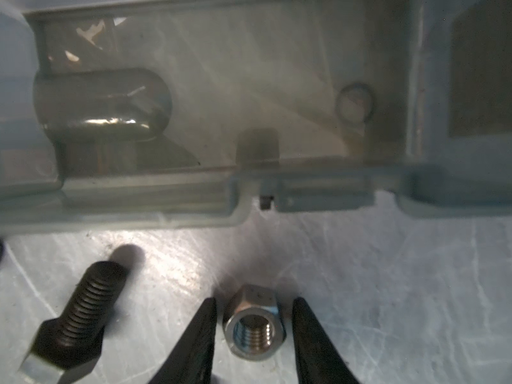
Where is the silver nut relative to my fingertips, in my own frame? right: 0.001 m, down: 0.006 m, back: 0.004 m
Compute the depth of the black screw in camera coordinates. 0.084 m
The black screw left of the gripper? yep
